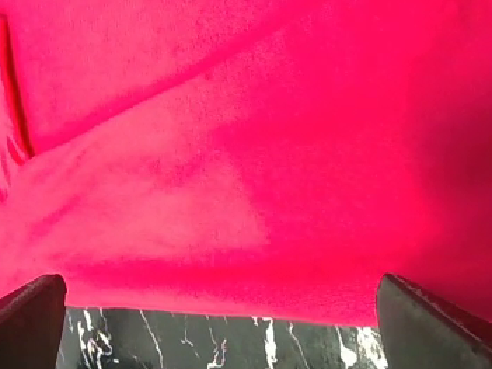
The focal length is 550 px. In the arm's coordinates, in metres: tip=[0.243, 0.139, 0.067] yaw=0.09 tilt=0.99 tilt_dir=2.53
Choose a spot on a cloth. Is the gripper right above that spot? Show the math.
Cloth: pixel (250, 94)
Where the gripper would land: (338, 244)
Offset right in the picture ≈ -0.039 m
Offset up in the picture ≈ 0.046 m
Picture right, in the arm's axes = (cos(yaw), sin(yaw)) = (cos(0.09), sin(0.09)) = (0.996, 0.090)
Picture up, in the arm's axes = (-sin(yaw), cos(yaw)) = (-0.090, 0.996)
Move = offset right × picture right + offset up × picture up = -0.039 × (0.996, 0.090) + 0.046 × (-0.090, 0.996) = (-0.043, 0.042) m
Target = tip + move = (0.243, 0.139) + (-0.043, 0.042) = (0.200, 0.181) m
Distance to move = √((-0.043)² + 0.042²) = 0.060 m
Lined up (within 0.02 m)? 0.060 ≥ 0.02, so no
